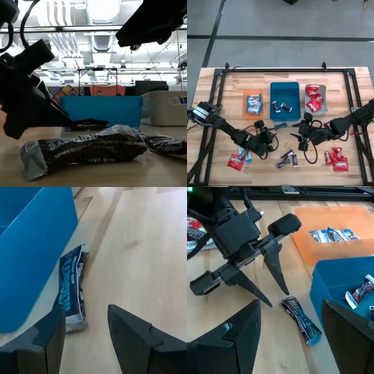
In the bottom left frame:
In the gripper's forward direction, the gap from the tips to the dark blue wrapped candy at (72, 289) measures 0.025m.
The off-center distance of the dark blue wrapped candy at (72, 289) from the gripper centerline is 0.010m left.
